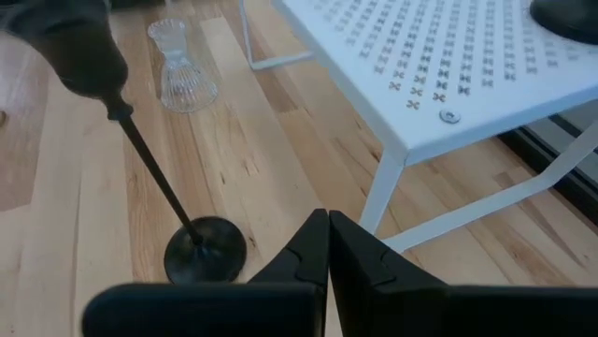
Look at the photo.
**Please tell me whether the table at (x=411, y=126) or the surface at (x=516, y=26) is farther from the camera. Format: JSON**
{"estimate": "surface at (x=516, y=26)"}

